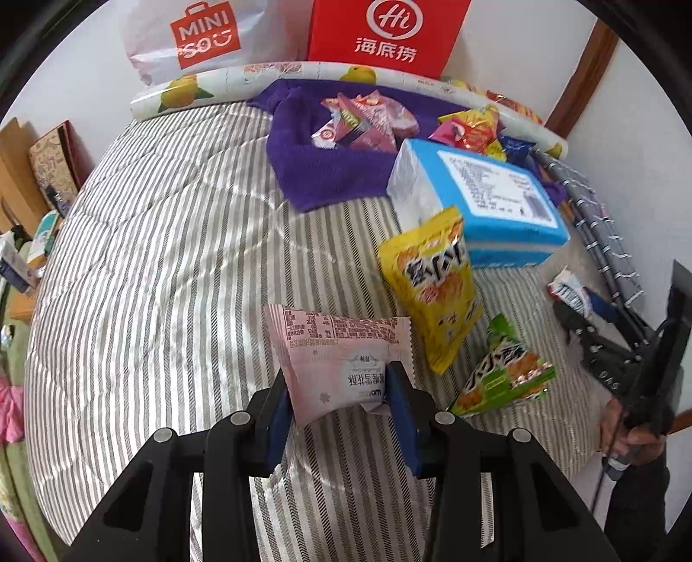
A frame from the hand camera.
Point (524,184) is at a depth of 18.1 cm.
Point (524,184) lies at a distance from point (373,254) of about 15.9 cm.
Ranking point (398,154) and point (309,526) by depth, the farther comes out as point (398,154).
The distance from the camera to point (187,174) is 20.2 cm.
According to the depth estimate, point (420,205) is 16.7 cm from the camera.
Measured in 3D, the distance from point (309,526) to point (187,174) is 29.2 cm.
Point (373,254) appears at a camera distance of 18.9 cm.
